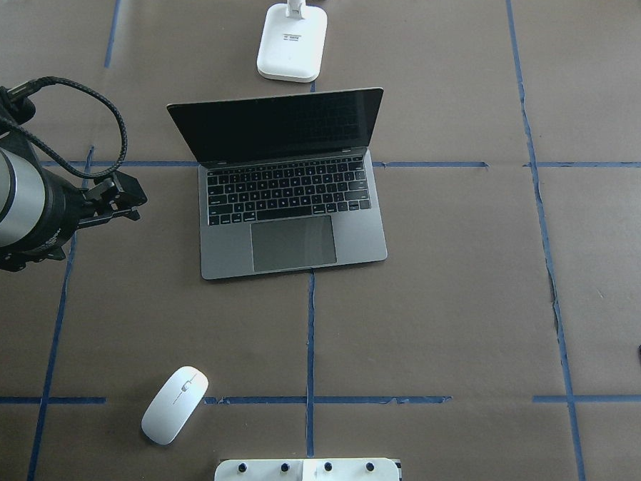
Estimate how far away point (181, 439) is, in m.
0.73
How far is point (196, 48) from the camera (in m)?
0.98
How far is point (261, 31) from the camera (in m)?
0.98
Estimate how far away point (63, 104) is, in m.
0.93
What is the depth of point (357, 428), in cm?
74.0
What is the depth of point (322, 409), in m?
0.75
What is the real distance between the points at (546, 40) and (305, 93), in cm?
49.7
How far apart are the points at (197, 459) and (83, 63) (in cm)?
75.7
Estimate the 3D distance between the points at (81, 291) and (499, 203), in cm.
72.0
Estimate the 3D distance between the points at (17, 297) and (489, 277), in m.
0.77
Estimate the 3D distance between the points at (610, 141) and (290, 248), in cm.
62.3
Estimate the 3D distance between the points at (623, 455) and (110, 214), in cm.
77.8
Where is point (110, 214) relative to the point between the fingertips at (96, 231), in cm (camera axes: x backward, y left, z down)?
6.1, -4.2, -1.8
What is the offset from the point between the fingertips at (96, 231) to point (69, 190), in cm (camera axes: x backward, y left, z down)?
12.9, -3.5, -3.8
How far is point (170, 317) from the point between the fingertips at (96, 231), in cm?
27.4
